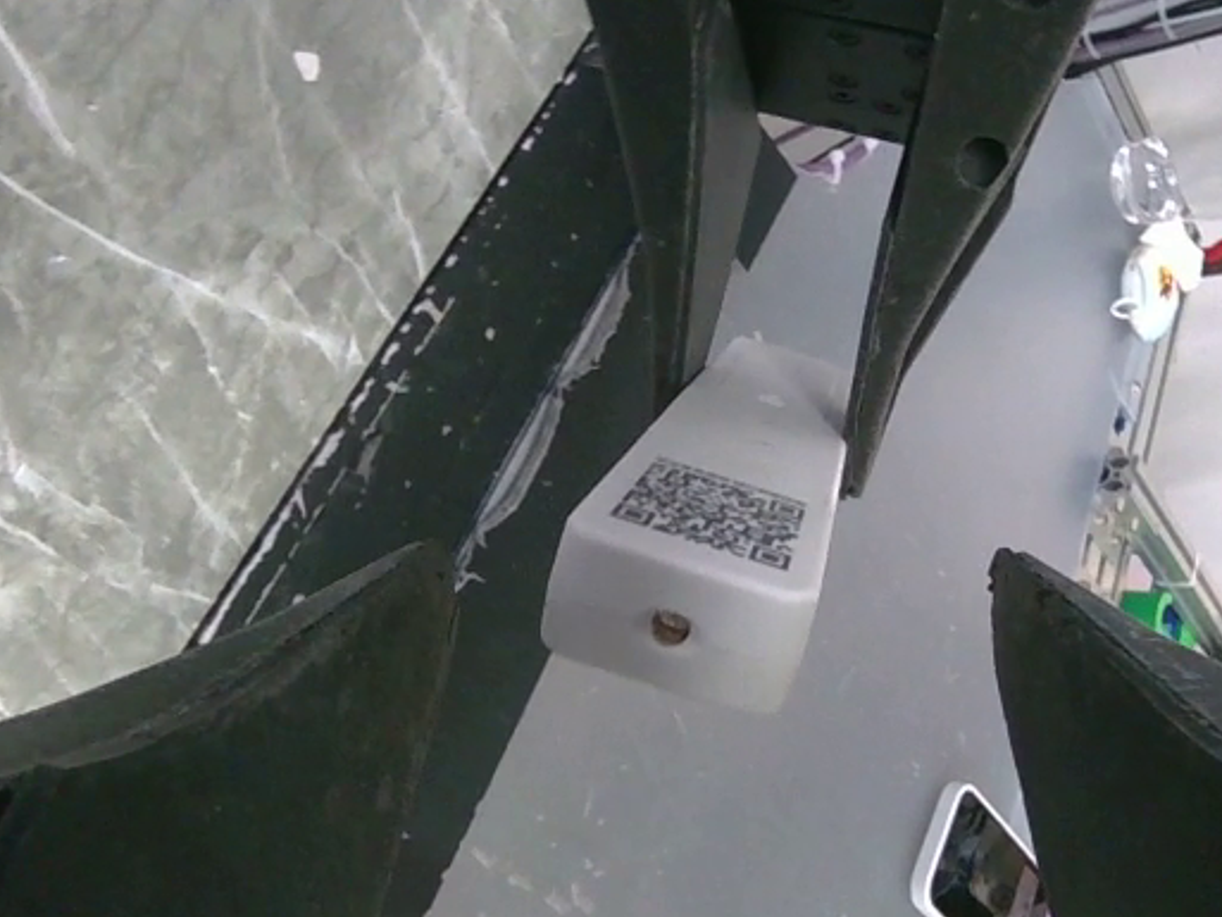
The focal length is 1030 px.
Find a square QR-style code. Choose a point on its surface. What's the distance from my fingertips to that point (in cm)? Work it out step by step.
Where the fingertips would meet: pixel (717, 568), depth ~ 14.9 cm
Square QR-style code: pixel (696, 506), depth ~ 14.9 cm
Forward = object depth - fingertip depth = 14.9 - 14.9 = 0.0 cm
Right of the fingertips ~ -0.3 cm
Down from the fingertips ~ -0.9 cm
Total distance = sqrt(forward**2 + right**2 + down**2) = sqrt(0.0**2 + (-0.3)**2 + (-0.9)**2) = 0.9 cm
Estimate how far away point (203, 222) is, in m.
0.31
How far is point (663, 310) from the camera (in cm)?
20.1
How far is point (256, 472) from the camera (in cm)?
32.2
